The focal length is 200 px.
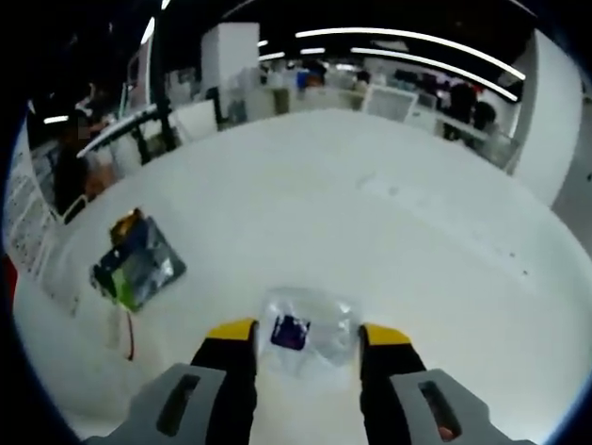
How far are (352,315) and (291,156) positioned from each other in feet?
0.904

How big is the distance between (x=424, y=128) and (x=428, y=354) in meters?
2.087

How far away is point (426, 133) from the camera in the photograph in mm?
566

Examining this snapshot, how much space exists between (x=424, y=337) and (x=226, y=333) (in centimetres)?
12.7

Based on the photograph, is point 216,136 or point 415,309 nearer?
point 415,309

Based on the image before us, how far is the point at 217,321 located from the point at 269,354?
0.044 metres

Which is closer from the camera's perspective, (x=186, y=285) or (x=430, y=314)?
(x=430, y=314)

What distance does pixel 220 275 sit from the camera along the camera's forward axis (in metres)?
0.149

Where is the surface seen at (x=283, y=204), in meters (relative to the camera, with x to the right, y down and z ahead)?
(-0.013, -0.020, 0.219)

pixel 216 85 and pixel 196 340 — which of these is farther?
pixel 216 85

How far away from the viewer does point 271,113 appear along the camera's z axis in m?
3.022

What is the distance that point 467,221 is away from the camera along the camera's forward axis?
19.4cm

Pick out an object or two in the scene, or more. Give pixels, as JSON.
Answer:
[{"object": "clear packet", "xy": [309, 326]}]

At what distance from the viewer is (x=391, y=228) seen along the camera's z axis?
186mm

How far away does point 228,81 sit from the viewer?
302.4 cm

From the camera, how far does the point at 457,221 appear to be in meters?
0.194

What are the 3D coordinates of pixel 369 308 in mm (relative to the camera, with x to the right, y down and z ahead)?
(51, 60, 124)

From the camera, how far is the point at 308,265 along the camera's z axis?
0.512ft
